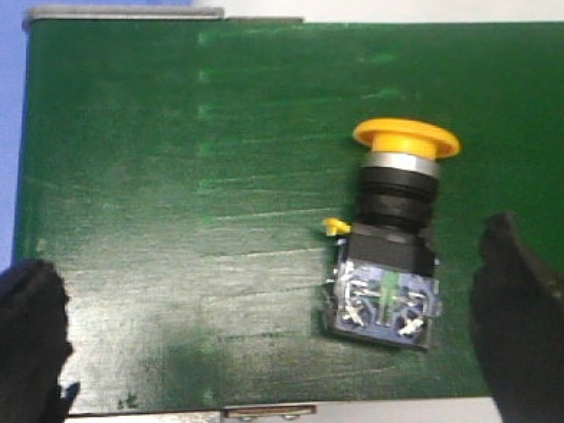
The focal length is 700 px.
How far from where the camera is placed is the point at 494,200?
27.5 cm

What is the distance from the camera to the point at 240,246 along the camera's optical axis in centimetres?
26.4

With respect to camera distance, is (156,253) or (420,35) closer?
(156,253)

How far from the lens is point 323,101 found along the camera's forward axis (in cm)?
27.6

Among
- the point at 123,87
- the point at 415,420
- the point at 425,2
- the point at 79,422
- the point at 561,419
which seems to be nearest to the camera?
the point at 561,419

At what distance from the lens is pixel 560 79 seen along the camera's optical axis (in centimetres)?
28.4

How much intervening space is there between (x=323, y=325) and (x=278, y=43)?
11.0cm

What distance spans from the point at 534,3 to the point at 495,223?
0.939ft

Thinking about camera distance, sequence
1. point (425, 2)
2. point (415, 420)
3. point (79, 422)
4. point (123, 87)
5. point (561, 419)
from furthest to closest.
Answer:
point (425, 2), point (415, 420), point (123, 87), point (79, 422), point (561, 419)

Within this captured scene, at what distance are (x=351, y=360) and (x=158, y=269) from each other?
7.7 centimetres

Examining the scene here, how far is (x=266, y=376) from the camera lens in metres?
0.257

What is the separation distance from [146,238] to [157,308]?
0.085 ft

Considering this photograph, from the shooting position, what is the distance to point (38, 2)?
33.7 centimetres

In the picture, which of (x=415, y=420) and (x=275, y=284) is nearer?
(x=275, y=284)

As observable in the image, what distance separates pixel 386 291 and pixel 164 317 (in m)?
0.079

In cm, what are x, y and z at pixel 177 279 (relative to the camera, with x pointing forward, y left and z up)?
(26.0, 3.8, -2.5)

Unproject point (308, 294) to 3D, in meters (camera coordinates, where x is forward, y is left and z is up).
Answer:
(0.263, -0.010, -0.030)

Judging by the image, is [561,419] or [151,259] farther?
[151,259]

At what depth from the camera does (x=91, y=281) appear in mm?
258

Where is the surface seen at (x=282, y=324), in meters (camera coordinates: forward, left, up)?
(0.260, 0.000, -0.040)

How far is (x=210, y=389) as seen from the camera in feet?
0.835

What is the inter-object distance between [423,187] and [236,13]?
149 millimetres

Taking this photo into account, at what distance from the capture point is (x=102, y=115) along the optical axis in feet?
0.876
